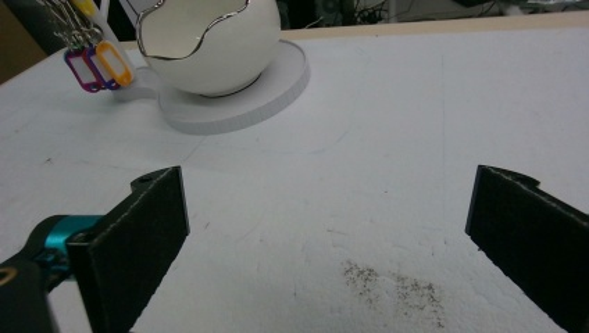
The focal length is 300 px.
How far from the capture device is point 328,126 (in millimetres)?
254

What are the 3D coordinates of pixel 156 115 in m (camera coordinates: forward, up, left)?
(0.327, 0.055, 0.150)

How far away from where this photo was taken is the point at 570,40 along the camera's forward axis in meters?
0.27

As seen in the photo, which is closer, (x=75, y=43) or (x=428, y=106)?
(x=428, y=106)

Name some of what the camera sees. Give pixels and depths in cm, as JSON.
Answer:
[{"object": "bowl", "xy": [210, 46], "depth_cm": 23.7}]

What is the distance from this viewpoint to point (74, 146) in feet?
1.04

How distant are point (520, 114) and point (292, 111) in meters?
0.18

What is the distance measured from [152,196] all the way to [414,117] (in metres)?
0.22

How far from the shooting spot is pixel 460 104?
241 mm

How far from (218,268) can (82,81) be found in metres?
0.29

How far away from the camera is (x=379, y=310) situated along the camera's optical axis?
150 mm

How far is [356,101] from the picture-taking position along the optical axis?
0.888 feet

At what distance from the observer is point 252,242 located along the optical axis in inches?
7.53

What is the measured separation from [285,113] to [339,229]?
5.34 inches

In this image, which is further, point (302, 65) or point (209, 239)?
point (302, 65)

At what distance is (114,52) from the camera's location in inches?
12.80

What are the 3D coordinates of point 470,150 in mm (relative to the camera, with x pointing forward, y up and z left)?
(206, 11, -121)

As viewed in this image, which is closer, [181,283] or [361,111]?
[181,283]
